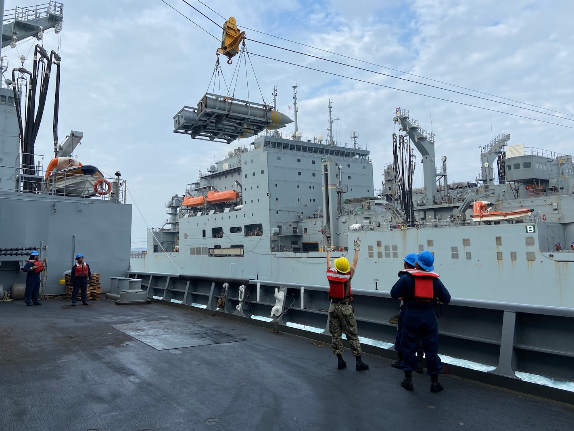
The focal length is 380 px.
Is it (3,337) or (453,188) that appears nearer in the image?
(3,337)

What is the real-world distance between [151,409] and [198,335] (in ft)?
8.77

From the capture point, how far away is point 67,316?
7.19 metres

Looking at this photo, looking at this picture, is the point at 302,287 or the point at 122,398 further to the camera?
the point at 302,287

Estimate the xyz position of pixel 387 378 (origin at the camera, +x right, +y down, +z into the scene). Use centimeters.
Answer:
(97, 157, 362)

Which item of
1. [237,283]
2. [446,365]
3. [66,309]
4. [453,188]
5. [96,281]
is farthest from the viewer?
[453,188]

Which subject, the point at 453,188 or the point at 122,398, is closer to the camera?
the point at 122,398

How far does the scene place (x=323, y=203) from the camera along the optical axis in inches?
955

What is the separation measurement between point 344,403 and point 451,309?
1714 millimetres

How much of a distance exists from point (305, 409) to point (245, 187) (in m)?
24.8

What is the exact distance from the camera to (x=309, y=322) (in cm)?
564

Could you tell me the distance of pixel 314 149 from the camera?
28836 millimetres

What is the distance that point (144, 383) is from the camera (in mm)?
3391

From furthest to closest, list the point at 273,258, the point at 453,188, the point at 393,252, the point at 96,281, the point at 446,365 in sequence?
the point at 453,188 → the point at 273,258 → the point at 393,252 → the point at 96,281 → the point at 446,365

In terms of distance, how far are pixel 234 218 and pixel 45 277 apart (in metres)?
17.9

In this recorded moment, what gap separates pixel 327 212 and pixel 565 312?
20032 mm

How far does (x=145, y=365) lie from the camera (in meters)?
3.98

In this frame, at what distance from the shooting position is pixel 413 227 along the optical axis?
18152 millimetres

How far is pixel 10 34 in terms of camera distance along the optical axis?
48.0 ft

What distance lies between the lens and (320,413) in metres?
2.79

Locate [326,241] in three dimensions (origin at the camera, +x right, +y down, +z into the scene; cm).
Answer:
(248, 161, 2364)

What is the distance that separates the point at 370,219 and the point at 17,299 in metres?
18.0

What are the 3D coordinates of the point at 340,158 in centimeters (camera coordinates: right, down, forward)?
(423, -451, 2987)
